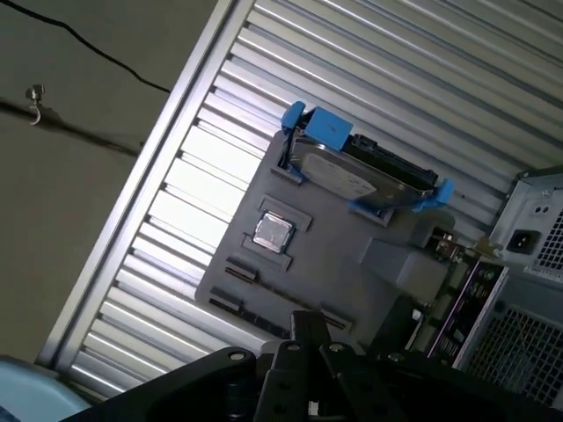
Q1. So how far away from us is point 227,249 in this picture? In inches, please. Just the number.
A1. 14.5

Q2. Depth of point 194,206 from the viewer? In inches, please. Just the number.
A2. 14.9

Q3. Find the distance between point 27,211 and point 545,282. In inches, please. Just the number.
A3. 55.1

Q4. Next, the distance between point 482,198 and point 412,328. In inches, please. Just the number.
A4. 7.0

